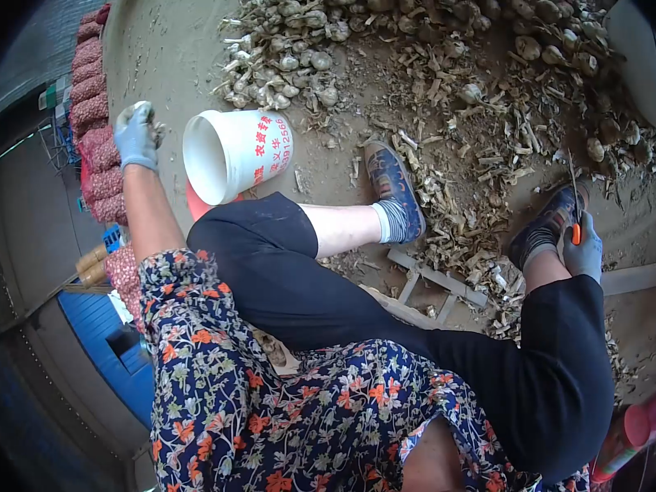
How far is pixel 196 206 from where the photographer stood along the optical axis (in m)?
0.973

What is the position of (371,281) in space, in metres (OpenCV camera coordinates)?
(0.128, 0.102, 0.725)

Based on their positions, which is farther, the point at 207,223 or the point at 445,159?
the point at 445,159

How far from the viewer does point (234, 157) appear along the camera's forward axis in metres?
0.523

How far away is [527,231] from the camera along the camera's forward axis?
0.370 meters

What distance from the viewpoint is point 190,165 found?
2.103ft

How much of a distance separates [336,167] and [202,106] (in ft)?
2.290

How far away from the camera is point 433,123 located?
1.442ft

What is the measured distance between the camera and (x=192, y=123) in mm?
556

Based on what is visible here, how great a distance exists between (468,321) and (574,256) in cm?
40.3

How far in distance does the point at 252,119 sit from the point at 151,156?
34.0 cm

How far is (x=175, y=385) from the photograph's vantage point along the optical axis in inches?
6.21

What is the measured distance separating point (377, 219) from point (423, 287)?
271mm

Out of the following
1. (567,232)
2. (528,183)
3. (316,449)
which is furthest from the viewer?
(528,183)

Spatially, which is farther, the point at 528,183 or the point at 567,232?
the point at 528,183

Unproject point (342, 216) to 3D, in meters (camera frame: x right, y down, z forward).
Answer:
(0.026, -0.052, 0.448)

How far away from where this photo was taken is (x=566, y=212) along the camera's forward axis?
12.10 inches

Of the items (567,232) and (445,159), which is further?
(445,159)

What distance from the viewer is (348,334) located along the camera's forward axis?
38.2cm

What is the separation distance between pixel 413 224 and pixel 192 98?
41.10 inches

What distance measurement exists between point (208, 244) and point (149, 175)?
0.138 meters

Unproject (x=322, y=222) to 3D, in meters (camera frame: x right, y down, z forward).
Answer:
(-0.008, -0.040, 0.424)

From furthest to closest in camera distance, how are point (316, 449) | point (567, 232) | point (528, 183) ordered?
point (528, 183), point (567, 232), point (316, 449)
